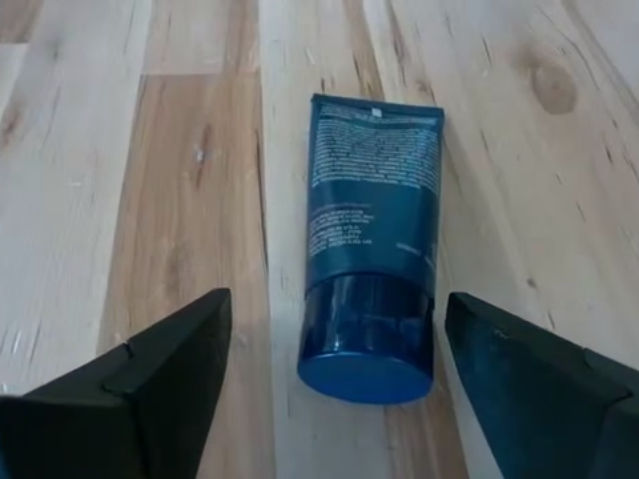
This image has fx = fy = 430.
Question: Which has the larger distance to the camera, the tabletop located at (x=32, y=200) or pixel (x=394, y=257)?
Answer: Probably the tabletop located at (x=32, y=200).

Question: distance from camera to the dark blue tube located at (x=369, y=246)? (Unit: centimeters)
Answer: I'd estimate 9.8 centimeters.

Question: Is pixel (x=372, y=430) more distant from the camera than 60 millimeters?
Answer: Yes

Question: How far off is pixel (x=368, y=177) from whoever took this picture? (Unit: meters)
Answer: Close to 0.116 meters.

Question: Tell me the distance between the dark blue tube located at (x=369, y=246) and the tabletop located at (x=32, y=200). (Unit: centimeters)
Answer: Straight line: 10.2 centimeters.

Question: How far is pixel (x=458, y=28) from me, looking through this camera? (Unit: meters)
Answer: Depth: 0.181 meters.

